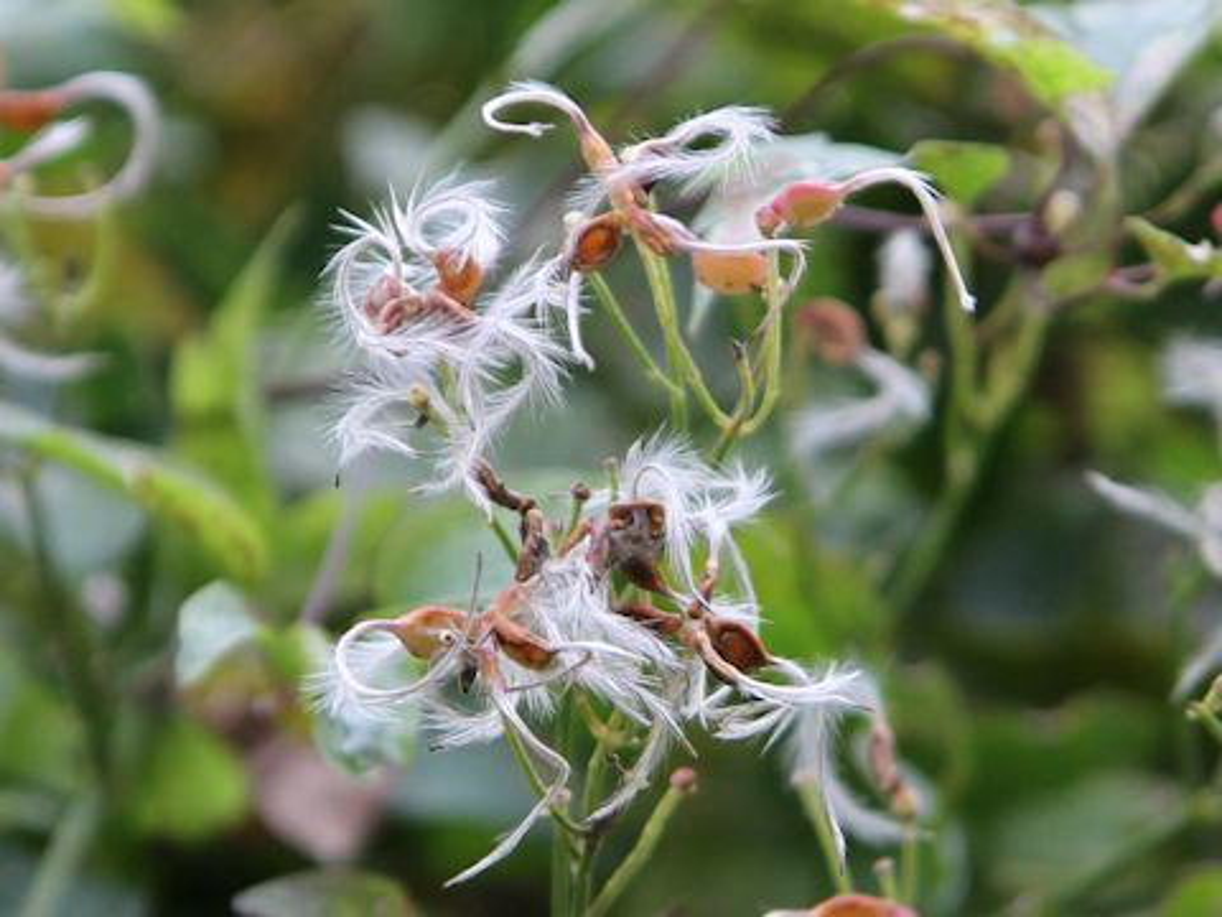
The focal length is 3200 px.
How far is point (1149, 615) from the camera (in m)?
0.419
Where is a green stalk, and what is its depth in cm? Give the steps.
Pixel: (968, 444)
Edges: (899, 612), (1019, 286)
Span in the image = √((1019 − 899)² + (612 − 286)²) = 347 px
Physical span ≈ 3.8 cm
Depth = focal length × physical span ÷ span in the image = 3200 × 3.8 ÷ 347 = 35.0 cm
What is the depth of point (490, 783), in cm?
37.6
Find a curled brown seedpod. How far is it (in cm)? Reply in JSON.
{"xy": [637, 541], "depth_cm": 25.2}
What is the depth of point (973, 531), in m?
0.434
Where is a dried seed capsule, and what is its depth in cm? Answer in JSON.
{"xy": [800, 207], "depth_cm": 26.4}
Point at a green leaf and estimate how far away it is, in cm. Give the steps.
Pixel: (230, 380)
Edges: (217, 475), (281, 217)
Span in the image = √((281 − 217)² + (475 − 217)²) = 266 px
Physical span ≈ 3.1 cm
Depth = focal length × physical span ÷ span in the image = 3200 × 3.1 ÷ 266 = 37.3 cm
